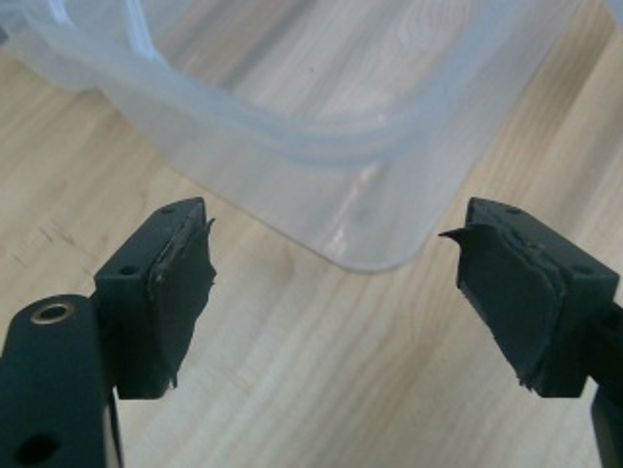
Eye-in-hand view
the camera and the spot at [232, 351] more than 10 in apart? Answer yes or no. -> No
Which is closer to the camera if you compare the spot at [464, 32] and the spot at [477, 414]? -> The spot at [477, 414]
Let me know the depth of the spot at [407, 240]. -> ~7.7 in
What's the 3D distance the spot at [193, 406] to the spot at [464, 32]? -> ~9.9 in
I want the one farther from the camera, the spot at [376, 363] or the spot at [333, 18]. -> The spot at [333, 18]
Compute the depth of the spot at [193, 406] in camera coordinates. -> ~7.2 in
